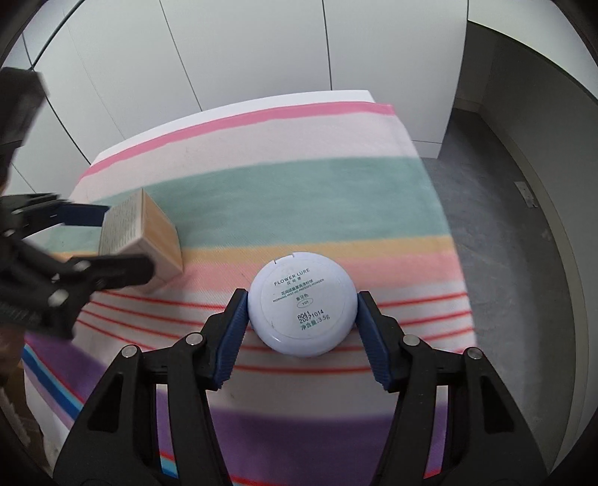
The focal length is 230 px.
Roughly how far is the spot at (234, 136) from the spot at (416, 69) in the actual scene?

0.657 m

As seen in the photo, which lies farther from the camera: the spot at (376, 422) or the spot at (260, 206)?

The spot at (260, 206)

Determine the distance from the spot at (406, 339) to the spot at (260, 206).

0.139 m

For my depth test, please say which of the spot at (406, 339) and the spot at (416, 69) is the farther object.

The spot at (416, 69)

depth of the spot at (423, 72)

0.512 m

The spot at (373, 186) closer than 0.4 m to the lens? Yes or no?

Yes

